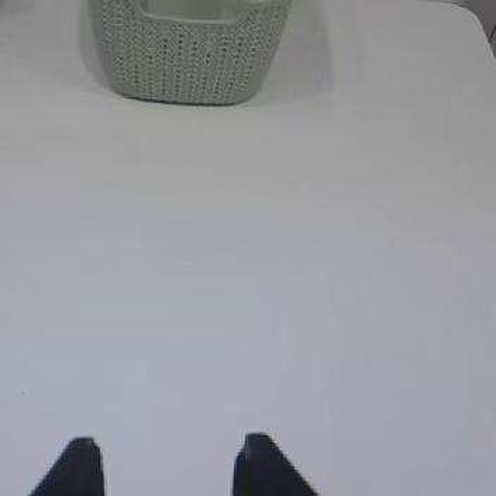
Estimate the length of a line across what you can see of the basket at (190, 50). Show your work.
Actual size ~ 13.3 cm
Edge pixels: (97, 52), (276, 52)
Size in the image = 276 - 97 = 179 px
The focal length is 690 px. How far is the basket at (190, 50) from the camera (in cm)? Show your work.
Depth = focal length * actual size / size in the image = 690 * 13.3 / 179 = 51.3 cm
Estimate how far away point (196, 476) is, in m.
0.350
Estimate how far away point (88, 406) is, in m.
0.371
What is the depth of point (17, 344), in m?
0.392
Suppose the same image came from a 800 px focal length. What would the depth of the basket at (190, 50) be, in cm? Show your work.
Depth = focal length * actual size / size in the image = 800 * 13.3 / 179 = 59.4 cm
